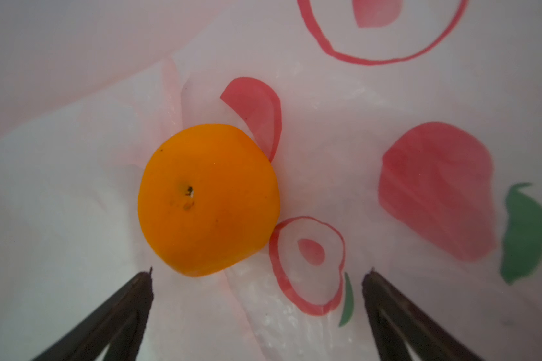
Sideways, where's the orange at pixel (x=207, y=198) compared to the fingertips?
Left: 2.4 cm.
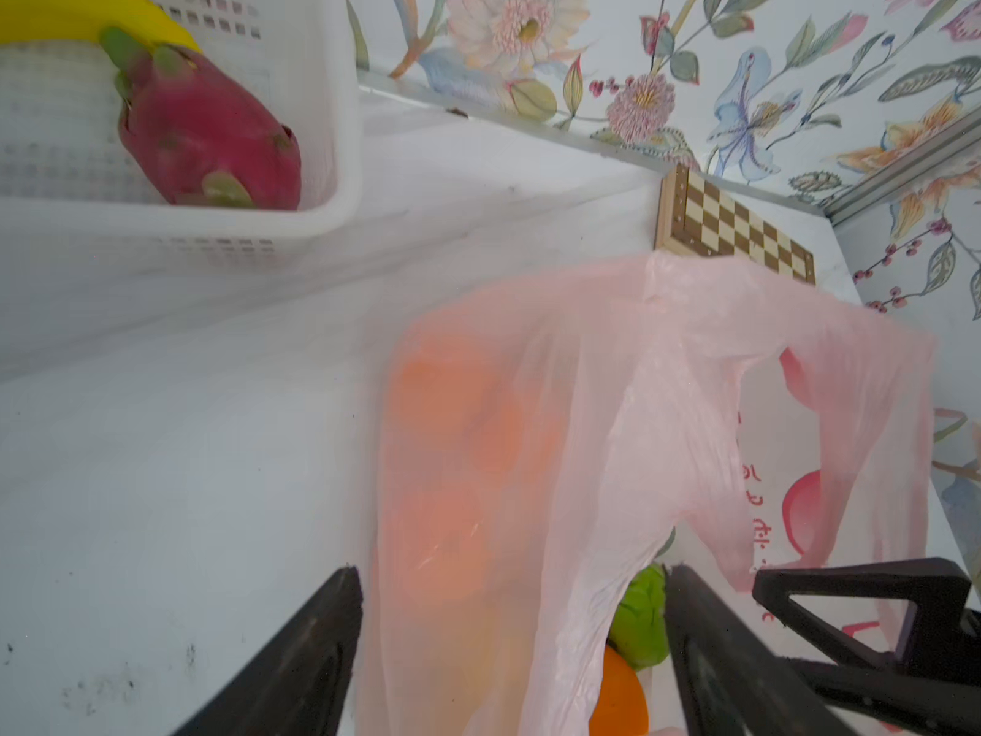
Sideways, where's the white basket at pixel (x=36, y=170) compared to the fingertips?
Left: 29.9 cm.
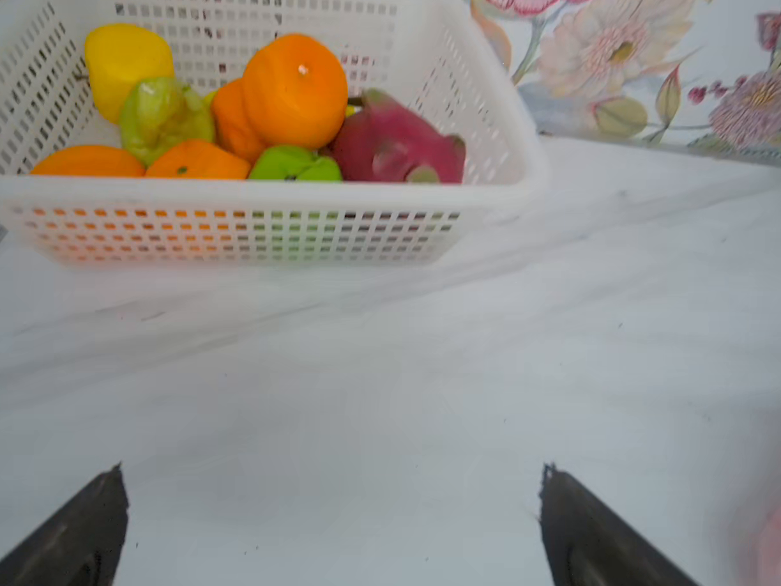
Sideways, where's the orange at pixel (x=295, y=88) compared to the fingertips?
Left: 2.5 cm.
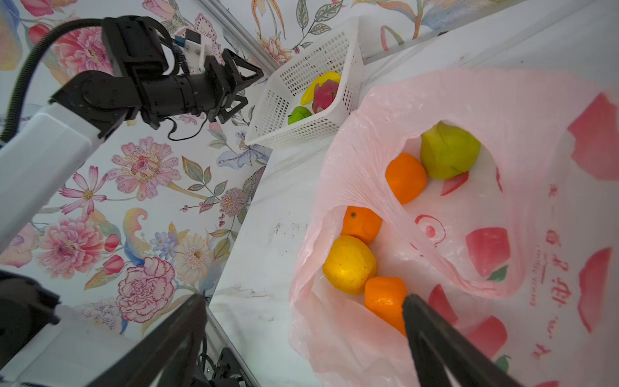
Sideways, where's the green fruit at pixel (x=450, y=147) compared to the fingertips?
Right: 19.2 cm.
